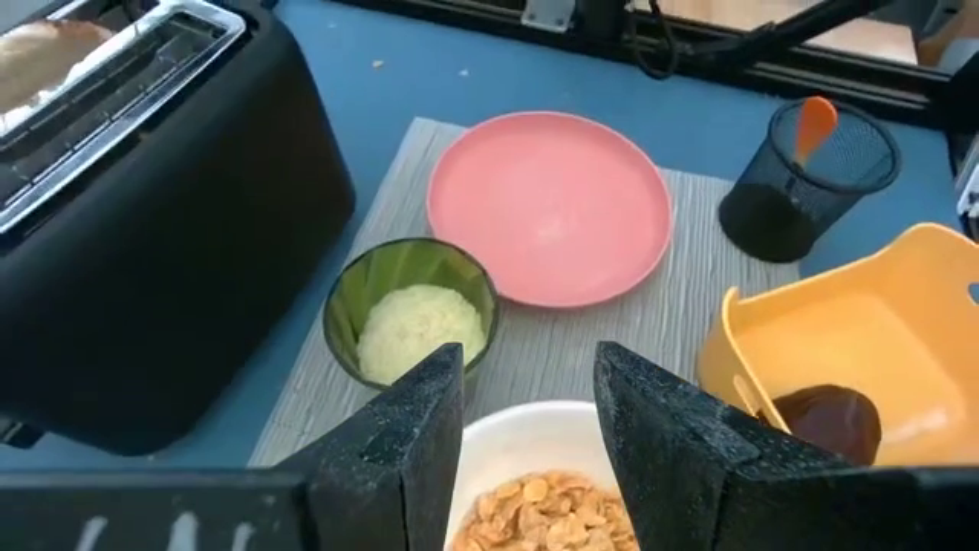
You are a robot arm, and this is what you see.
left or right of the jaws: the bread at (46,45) Left.
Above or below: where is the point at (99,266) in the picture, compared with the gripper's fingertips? Above.
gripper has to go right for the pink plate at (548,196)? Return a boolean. True
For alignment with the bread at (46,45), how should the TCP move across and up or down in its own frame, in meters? Left: 0.230 m; up: 0.081 m.
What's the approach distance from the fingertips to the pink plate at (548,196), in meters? Roughly 0.336 m.
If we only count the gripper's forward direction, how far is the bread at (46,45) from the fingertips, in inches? Roughly 6.6 in.
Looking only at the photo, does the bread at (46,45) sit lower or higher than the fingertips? Higher.
